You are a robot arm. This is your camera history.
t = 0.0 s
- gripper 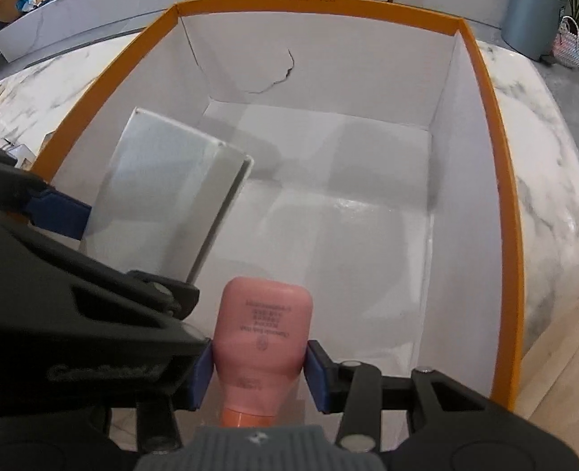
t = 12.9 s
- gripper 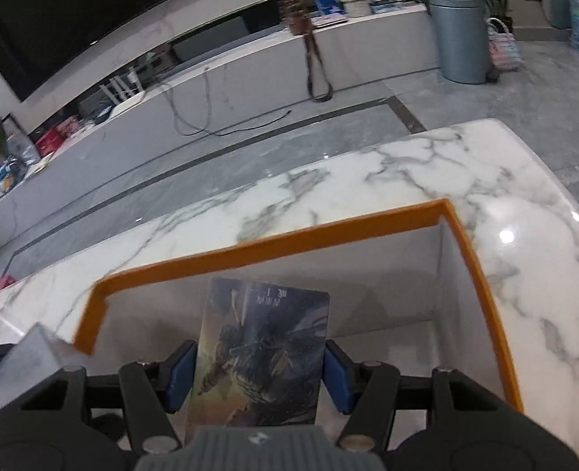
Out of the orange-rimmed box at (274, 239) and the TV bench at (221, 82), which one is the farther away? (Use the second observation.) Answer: TV bench
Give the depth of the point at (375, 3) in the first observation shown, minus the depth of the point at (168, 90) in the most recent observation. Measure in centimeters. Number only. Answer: -118.2
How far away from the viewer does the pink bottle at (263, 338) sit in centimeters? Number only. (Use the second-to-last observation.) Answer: 13.1
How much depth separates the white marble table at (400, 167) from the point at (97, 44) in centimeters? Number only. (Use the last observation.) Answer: 98.4
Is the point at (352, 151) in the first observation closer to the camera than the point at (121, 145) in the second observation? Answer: yes
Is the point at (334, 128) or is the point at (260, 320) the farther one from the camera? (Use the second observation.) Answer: point at (334, 128)
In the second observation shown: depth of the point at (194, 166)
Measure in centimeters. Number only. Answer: 139.6
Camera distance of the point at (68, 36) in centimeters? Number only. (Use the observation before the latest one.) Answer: 152.0
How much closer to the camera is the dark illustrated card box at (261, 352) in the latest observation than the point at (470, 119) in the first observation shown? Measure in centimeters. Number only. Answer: 3.5
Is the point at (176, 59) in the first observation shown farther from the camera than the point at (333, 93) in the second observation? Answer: no
